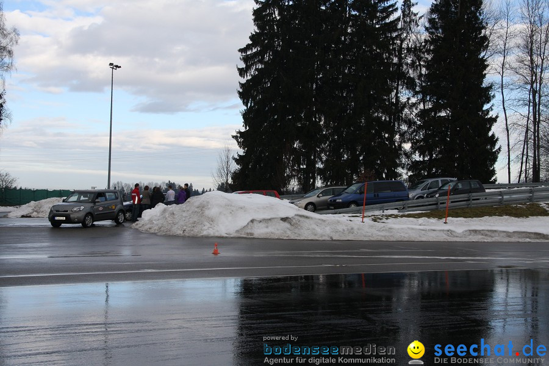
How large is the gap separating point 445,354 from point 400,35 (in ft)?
162

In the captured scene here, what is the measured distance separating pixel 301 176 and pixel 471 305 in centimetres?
3827

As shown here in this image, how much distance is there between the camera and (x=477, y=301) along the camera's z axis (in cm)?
852

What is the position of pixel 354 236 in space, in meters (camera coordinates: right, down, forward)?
(3.25, 2.20, 21.45)

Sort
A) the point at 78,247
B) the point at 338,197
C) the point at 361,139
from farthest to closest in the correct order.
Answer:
the point at 361,139, the point at 338,197, the point at 78,247

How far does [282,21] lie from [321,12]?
383 cm

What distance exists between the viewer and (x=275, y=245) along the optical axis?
17.8 meters

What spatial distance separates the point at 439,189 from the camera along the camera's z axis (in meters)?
35.0

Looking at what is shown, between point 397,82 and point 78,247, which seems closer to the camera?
point 78,247

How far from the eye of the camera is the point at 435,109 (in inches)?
1950

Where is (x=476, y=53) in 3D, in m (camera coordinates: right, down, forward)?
(19.20, -12.25, 49.97)

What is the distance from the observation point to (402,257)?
1528cm

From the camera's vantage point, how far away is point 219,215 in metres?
21.6

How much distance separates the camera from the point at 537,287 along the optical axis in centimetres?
1012

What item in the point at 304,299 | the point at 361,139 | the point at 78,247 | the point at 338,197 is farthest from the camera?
the point at 361,139

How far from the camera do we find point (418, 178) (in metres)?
50.4

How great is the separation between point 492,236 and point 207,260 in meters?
15.4

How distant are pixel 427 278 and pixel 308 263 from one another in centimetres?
312

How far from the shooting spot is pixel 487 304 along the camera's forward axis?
27.2 feet

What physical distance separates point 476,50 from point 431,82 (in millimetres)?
5009

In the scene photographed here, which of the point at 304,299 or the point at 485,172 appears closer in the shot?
the point at 304,299

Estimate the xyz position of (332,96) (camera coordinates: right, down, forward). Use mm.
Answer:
(5324, -7888, 48094)

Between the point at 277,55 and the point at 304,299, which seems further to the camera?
the point at 277,55
